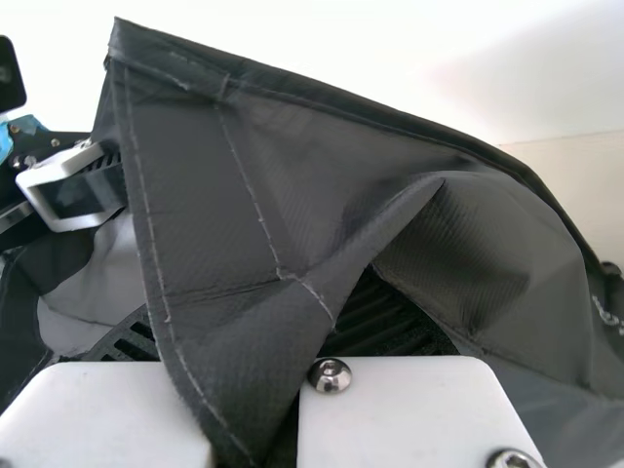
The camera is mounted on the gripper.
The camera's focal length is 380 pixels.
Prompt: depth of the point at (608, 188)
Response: 0.35 m

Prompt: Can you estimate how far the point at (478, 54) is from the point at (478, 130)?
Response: 0.13 m

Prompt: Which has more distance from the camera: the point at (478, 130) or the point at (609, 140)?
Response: The point at (478, 130)

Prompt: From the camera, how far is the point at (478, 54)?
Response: 0.34 m

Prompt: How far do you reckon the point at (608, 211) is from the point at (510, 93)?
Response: 0.14 m

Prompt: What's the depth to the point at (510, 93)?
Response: 0.37 m

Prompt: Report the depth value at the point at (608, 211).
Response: 0.35 m

